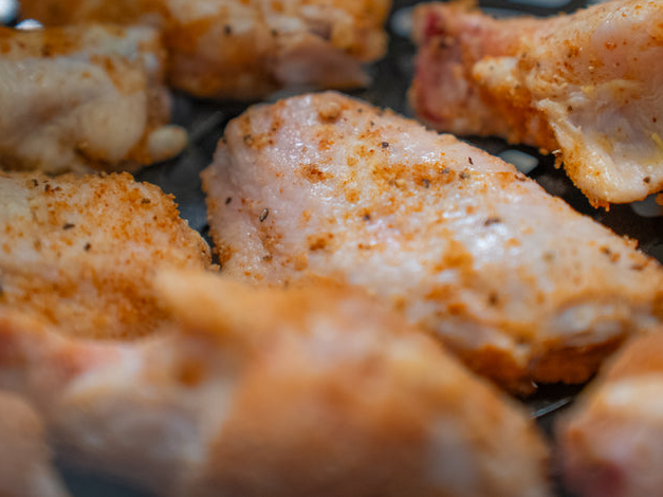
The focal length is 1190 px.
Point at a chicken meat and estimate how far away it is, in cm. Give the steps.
Location: (426, 235)
Endpoints: (216, 153), (650, 326)
Span in the image = √((650 - 216)² + (326 - 153)²) = 467 px
Actual span ≈ 7.8 cm
Distance from the camera = focal length × actual span / span in the image = 1190 × 7.8 / 467 = 19.9 cm
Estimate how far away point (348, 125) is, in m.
0.217
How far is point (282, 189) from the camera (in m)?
0.210
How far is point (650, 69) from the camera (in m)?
0.206
